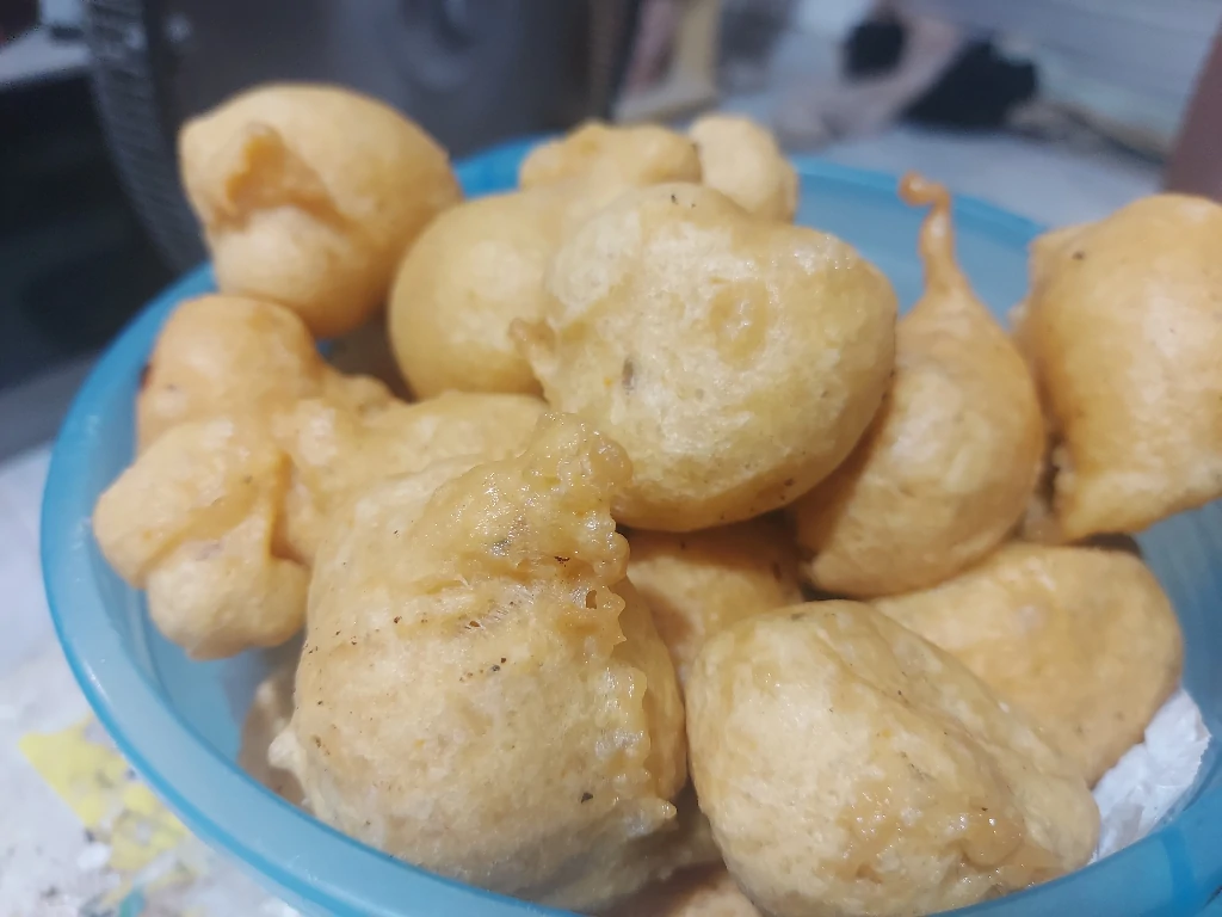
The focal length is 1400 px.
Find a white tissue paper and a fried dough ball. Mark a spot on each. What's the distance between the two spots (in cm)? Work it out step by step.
White tissue paper: pixel (1152, 774), depth ≈ 22.2 cm
Fried dough ball: pixel (932, 443), depth ≈ 21.5 cm
Gap in the image plane ≈ 6.4 cm
Depth gap = 22.2 - 21.5 = 0.7 cm
Total distance = sqrt(gap in the image plane^2 + depth gap^2) = sqrt(6.4^2 + 0.7^2) = 6.4 cm
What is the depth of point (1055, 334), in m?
0.23
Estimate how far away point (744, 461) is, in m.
0.20
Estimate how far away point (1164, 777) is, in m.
0.22
